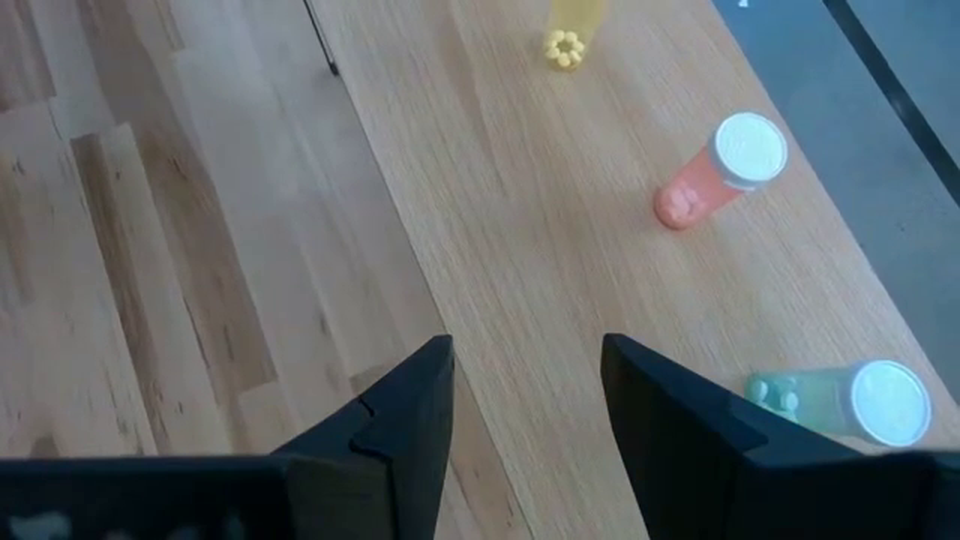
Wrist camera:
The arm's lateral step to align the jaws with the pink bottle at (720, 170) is 7.1 centimetres to the right.
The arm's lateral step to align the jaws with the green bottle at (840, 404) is 10.4 centimetres to the right.
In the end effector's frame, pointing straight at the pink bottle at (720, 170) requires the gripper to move up.
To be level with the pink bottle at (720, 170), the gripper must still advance 7.7 centimetres.
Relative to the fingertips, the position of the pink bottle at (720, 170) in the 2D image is higher.
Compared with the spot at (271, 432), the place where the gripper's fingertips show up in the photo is higher.
